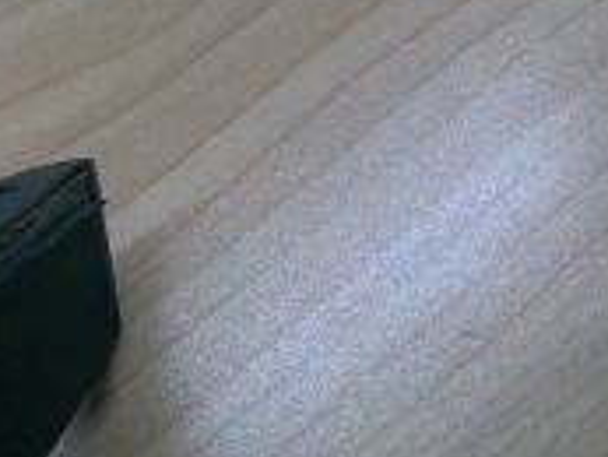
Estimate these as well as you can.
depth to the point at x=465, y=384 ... 4 in
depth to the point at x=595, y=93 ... 4 in
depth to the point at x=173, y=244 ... 4 in
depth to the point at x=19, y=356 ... 3 in
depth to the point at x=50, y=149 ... 4 in
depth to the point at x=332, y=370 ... 4 in
